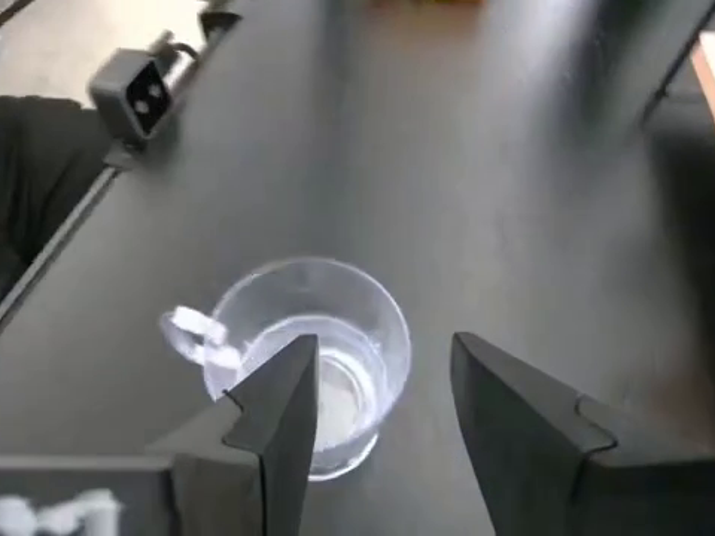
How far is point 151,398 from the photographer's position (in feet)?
0.772

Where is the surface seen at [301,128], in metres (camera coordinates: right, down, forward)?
(-0.040, -0.098, 0.340)

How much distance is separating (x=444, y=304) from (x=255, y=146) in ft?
0.550

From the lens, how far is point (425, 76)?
371 millimetres

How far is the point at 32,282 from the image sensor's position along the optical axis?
0.267 m

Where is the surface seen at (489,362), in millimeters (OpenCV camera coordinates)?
(24, 17, 89)

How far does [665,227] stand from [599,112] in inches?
4.02

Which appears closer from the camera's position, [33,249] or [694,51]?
[694,51]

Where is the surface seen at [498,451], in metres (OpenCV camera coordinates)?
(0.024, 0.031, 0.082)

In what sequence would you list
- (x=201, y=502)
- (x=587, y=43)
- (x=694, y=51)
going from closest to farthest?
1. (x=201, y=502)
2. (x=694, y=51)
3. (x=587, y=43)

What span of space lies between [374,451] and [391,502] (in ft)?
0.075

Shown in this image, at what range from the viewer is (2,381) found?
235 millimetres

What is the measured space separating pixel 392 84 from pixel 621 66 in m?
0.180

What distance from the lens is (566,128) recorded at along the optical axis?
34.5cm

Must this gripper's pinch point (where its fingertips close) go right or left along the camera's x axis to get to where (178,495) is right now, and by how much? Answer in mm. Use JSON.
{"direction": "left", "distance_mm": 19}

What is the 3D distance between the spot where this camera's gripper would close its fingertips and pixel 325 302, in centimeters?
8.6

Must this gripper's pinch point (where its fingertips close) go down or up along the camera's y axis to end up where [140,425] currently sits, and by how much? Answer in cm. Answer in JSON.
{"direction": "down", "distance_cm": 5.7}

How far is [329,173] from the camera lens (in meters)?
0.319

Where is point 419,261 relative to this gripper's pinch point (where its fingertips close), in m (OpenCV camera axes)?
(0.030, -0.023, 0.175)

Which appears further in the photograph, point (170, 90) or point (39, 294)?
point (170, 90)

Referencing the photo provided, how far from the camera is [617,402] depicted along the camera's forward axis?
0.800 feet

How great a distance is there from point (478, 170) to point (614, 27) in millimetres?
208

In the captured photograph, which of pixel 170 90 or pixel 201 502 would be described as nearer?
pixel 201 502

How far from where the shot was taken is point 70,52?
1.575 m

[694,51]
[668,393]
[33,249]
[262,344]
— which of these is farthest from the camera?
[33,249]

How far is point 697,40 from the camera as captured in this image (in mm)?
335

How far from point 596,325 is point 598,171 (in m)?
0.115
